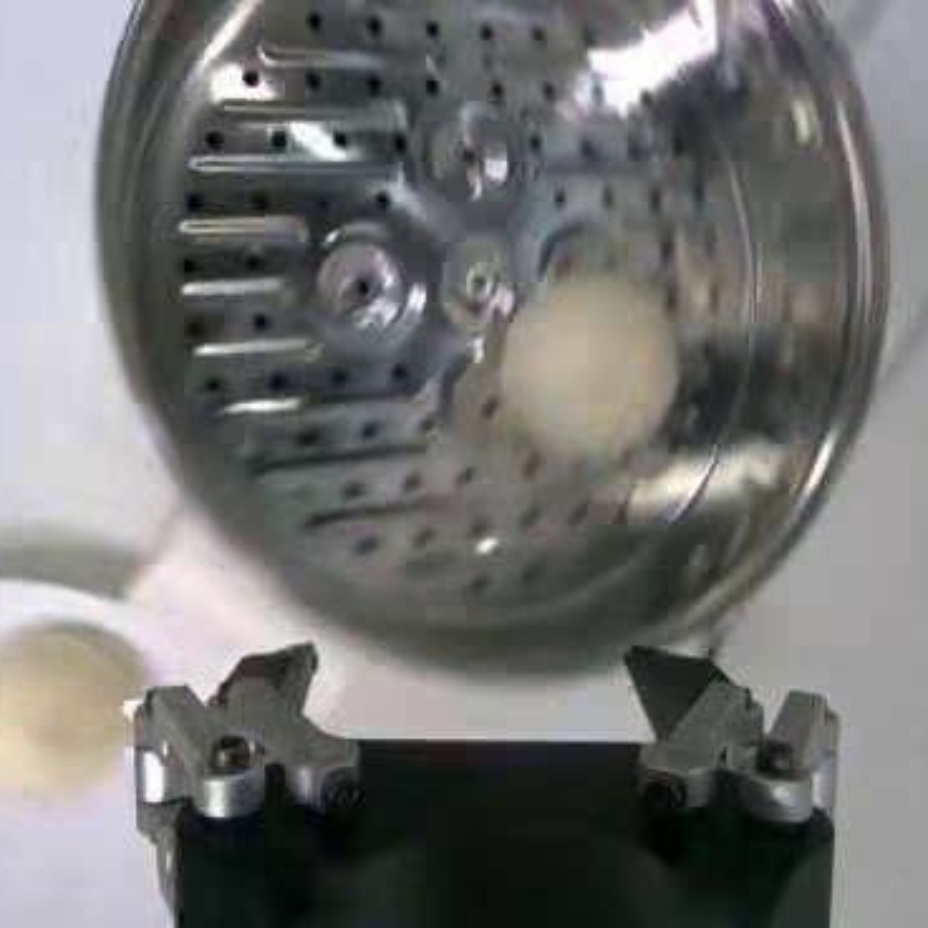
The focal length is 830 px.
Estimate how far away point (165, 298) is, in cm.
31.1
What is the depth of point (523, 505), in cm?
35.9
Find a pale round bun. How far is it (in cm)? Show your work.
Position in the image: (41, 722)
Endpoints: (22, 794), (72, 625)
Size in the image = √((72 - 22)² + (794 - 625)²) = 176 px
Physical size ≈ 9.4 cm
Depth = focal length × physical size / size in the image = 830 × 9.4 / 176 = 44.3 cm
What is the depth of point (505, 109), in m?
0.352
